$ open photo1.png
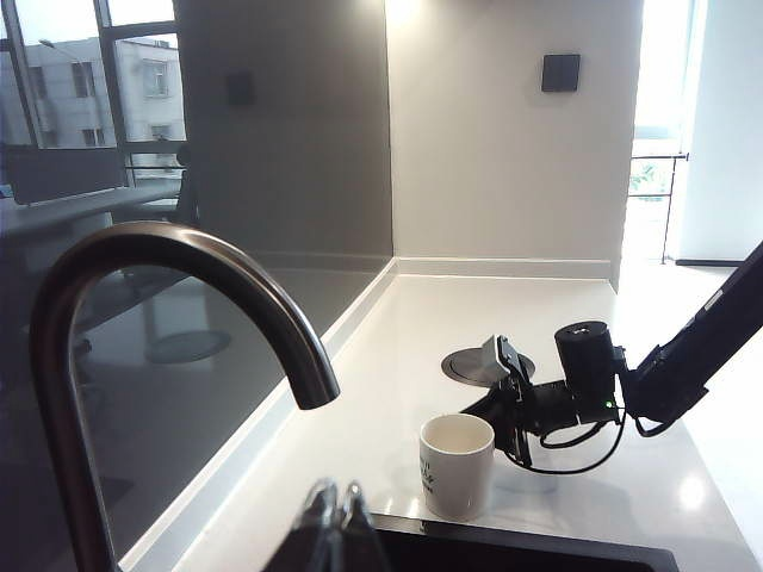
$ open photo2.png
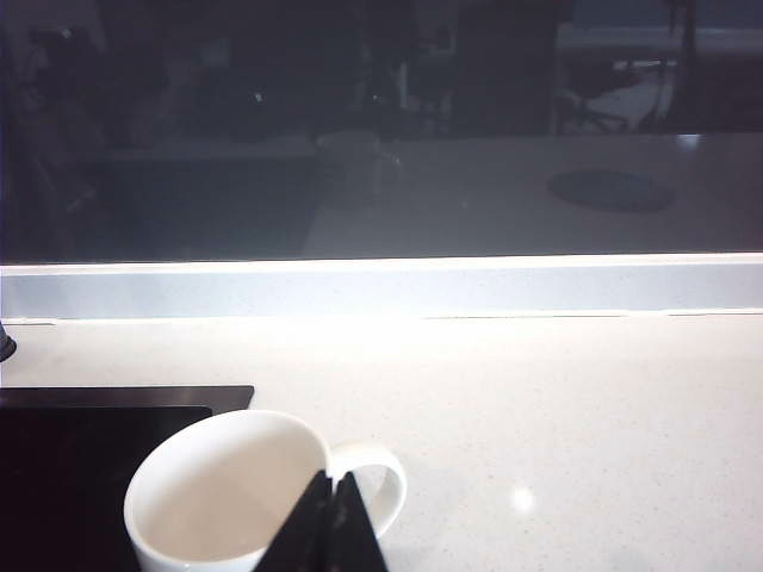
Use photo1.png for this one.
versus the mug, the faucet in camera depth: closer
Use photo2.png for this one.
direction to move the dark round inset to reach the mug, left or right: left
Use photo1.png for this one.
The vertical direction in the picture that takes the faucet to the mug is down.
